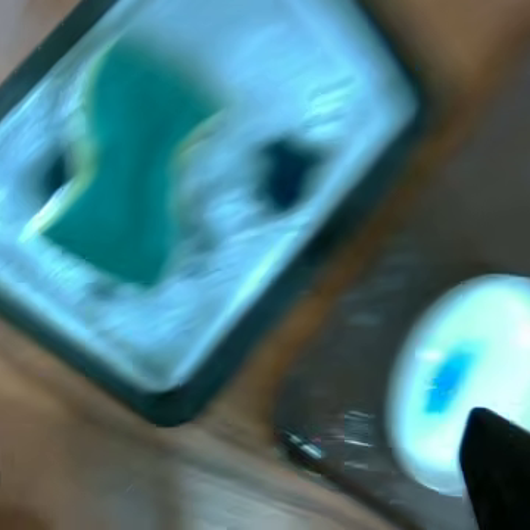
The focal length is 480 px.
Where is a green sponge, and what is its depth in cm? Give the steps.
Location: (111, 220)
Edges: (91, 263), (170, 60)
Span in pixels = √((170 - 91)² + (263 - 60)²) = 218 px
Real span ≈ 12.0 cm
Distance from the camera = focal length × real span / span in pixels = 480 × 12.0 / 218 = 26.4 cm
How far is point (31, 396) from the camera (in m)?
0.272
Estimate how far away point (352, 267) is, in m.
0.332
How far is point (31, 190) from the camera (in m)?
0.249
